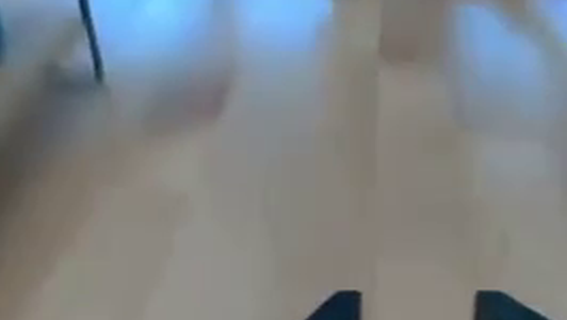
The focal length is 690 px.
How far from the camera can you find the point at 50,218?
0.338m

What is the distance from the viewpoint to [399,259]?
0.299 metres

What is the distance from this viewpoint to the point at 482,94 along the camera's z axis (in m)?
0.419

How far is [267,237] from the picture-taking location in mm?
316

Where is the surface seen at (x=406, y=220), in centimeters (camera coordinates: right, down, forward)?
(5.8, 2.9, 32.0)

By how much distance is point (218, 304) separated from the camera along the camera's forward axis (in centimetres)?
28.3

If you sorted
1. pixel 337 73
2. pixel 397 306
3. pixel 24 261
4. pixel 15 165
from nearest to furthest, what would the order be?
pixel 397 306
pixel 24 261
pixel 15 165
pixel 337 73

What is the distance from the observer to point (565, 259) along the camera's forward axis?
291 millimetres

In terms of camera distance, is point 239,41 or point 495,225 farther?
point 239,41

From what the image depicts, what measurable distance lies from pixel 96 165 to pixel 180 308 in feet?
0.400

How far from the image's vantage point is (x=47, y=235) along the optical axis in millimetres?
327

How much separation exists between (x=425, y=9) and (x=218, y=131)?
0.733 feet

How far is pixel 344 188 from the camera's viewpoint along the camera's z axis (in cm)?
34.5

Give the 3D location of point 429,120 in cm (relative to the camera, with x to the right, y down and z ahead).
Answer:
(8.5, -2.3, 39.7)

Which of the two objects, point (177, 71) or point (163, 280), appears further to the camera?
point (177, 71)

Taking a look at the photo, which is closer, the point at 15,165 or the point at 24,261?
the point at 24,261

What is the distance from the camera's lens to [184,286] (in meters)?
0.293

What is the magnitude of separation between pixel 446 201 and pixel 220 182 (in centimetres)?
11.4

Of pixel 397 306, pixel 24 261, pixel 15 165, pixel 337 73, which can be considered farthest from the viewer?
pixel 337 73

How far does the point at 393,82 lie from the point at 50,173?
0.686ft

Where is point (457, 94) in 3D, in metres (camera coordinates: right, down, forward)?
(0.108, -0.040, 0.420)

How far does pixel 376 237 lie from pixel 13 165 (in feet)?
0.648

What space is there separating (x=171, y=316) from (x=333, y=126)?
0.524 feet
